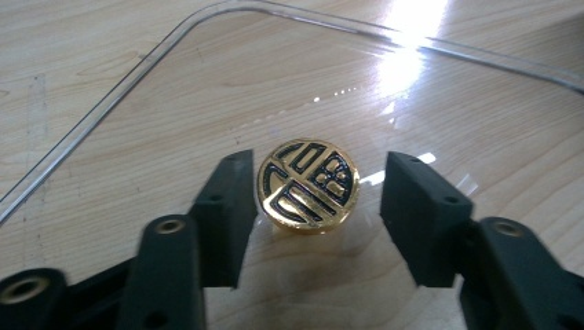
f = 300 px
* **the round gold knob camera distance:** 3.8 inches.
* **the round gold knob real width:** 1.2 inches.
